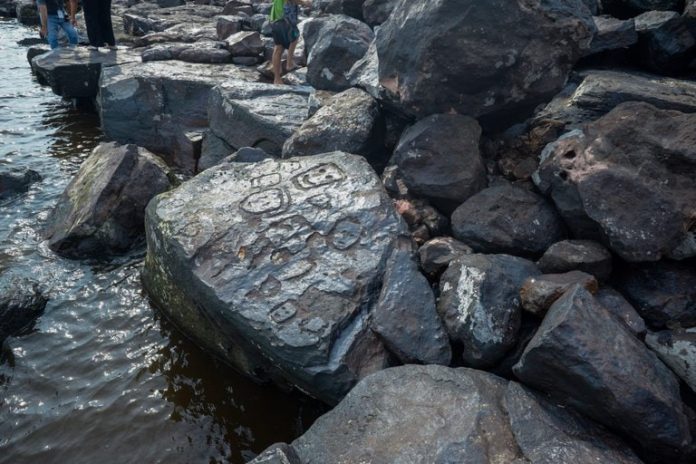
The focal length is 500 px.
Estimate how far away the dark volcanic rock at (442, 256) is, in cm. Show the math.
Endpoints: (424, 272), (466, 244)
Actual span ≈ 36.5 cm
Span in pixels = √((466 − 424)² + (272 − 244)²) = 50 px
Depth = focal length × actual span ÷ span in pixels = 500 × 36.5 ÷ 50 = 365.0 cm
